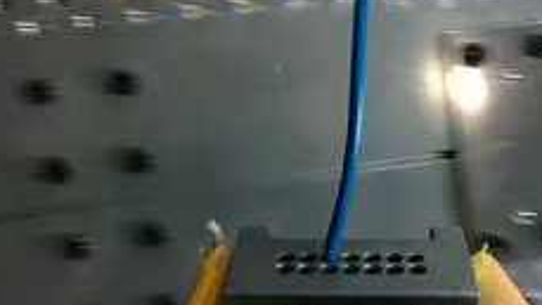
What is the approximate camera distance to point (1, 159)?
0.282 m

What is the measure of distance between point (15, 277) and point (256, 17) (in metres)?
0.138

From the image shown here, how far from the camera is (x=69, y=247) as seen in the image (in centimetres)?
28.7

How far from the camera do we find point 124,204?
287 mm

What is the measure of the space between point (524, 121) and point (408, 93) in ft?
0.167

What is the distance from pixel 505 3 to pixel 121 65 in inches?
6.16

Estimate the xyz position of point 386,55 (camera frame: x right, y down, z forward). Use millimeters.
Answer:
(47, -40, 288)

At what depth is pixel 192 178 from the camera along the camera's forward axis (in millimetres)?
288

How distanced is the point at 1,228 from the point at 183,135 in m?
0.077

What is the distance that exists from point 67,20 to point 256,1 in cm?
7.1

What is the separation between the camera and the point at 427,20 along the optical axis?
288 millimetres

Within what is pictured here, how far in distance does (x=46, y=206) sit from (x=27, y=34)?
0.065m

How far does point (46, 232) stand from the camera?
28.6 centimetres

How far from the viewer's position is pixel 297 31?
11.20 inches

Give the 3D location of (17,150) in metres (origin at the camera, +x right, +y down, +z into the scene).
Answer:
(-0.095, -0.001, 0.282)

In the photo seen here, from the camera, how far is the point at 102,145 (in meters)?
0.284

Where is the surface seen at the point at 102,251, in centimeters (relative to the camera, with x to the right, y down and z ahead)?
(-6.6, 3.9, 28.8)

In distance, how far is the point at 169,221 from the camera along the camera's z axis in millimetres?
289
